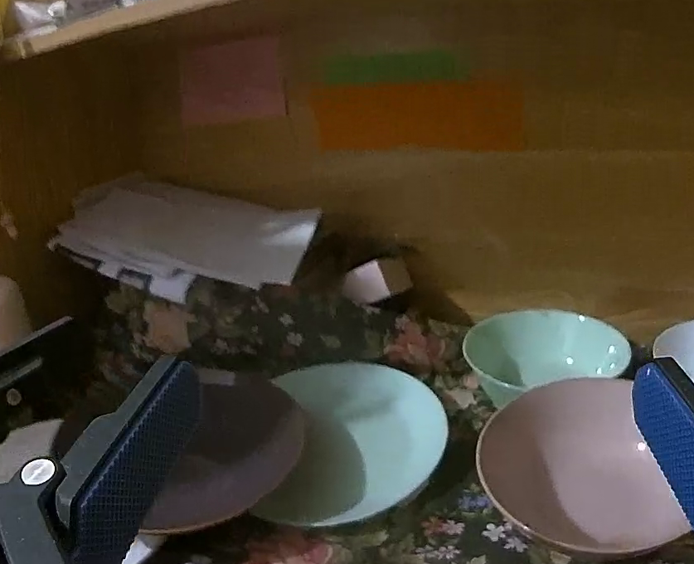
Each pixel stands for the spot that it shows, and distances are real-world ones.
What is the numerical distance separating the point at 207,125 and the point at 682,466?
567mm

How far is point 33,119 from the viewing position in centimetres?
45.2

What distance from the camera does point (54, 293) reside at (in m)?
0.500

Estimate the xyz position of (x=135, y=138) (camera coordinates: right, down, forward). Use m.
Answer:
(-0.275, -0.174, 0.599)

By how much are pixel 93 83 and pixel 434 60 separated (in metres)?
0.397

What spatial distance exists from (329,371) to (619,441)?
255mm

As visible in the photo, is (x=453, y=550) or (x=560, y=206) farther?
(x=560, y=206)

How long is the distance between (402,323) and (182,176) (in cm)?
32.9

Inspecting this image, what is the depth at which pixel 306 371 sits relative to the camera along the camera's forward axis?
463mm

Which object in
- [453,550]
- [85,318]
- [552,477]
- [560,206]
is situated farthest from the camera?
[85,318]

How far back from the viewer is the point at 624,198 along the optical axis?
40.1 cm

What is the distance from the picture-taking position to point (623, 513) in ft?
0.895

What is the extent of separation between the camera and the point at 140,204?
20.56 inches

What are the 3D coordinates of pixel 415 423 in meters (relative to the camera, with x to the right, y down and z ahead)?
(0.052, 0.113, 0.396)

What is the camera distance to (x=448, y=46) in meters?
0.412

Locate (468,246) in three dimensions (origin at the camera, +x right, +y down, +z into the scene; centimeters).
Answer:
(11.6, -3.3, 48.4)

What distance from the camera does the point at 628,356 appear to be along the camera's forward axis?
1.227 ft

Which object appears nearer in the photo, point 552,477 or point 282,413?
point 552,477

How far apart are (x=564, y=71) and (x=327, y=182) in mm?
258

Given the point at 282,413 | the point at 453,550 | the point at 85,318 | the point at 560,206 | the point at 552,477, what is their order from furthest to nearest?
the point at 85,318 > the point at 560,206 > the point at 282,413 > the point at 552,477 > the point at 453,550

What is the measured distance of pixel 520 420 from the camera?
1.076 feet

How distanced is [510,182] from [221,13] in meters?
0.287

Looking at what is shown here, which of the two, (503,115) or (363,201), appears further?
(363,201)
